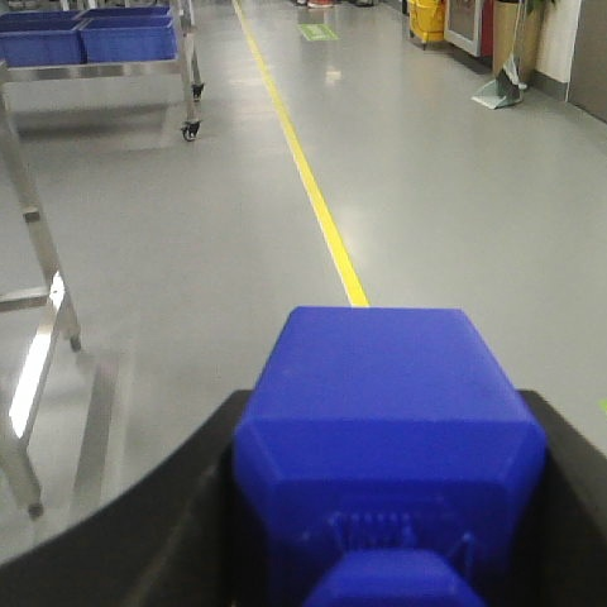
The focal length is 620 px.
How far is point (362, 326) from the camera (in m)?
0.127
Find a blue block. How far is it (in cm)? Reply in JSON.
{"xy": [387, 435], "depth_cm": 9.0}
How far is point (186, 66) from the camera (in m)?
3.055
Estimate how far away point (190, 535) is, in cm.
7.5
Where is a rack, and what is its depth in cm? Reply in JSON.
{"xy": [58, 319], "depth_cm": 156.0}
